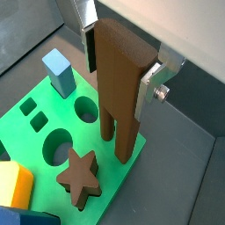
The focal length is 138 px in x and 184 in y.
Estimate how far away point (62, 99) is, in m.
0.278
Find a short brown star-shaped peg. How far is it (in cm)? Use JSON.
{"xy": [79, 176], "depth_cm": 17.0}
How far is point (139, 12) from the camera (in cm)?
7.9
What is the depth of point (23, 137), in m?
0.245
